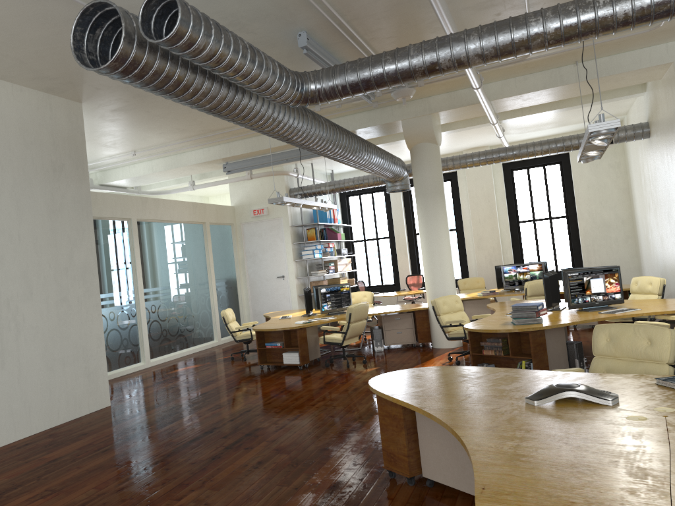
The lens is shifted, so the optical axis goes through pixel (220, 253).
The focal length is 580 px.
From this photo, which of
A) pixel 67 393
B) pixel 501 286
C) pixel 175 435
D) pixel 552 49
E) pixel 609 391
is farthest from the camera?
pixel 501 286

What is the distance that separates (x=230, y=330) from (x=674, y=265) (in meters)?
7.97

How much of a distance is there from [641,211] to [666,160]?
3.73 metres

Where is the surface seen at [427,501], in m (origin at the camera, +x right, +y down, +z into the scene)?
(1.45, 1.74, 4.09)

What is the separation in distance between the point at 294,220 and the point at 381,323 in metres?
4.93

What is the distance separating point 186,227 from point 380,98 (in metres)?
5.54

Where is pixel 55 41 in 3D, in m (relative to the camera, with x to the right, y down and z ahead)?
(-1.80, -2.31, 6.38)

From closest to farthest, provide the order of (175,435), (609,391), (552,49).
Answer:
(609,391) → (175,435) → (552,49)

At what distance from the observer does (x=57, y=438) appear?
22.6 ft

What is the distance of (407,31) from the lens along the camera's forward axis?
7.14 m

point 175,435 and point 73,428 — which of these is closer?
point 175,435

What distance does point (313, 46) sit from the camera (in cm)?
689

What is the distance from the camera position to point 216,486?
189 inches

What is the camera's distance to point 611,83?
9.40 m

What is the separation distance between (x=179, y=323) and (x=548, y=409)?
10046 millimetres

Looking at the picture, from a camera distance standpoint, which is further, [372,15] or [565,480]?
[372,15]

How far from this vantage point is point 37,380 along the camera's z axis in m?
7.33

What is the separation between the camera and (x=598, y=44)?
834cm

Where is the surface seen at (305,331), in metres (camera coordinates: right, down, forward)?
(1.44, 1.32, 9.90)

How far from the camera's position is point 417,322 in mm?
10786

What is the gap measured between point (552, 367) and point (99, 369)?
5936 millimetres

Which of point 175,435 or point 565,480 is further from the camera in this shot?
point 175,435

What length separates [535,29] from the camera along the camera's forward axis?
4.94 meters
